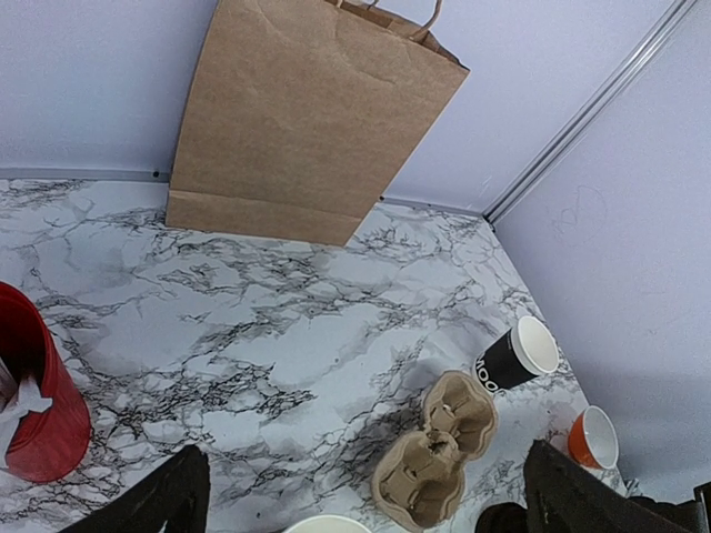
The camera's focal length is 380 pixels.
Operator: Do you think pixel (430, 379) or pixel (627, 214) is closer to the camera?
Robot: Pixel (430, 379)
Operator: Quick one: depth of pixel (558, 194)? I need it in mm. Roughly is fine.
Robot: 771 mm
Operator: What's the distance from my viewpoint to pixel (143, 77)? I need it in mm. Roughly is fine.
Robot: 355 mm
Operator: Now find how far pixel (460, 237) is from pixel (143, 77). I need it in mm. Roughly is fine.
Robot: 626 mm
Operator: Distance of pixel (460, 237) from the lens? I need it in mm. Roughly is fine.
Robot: 747 mm
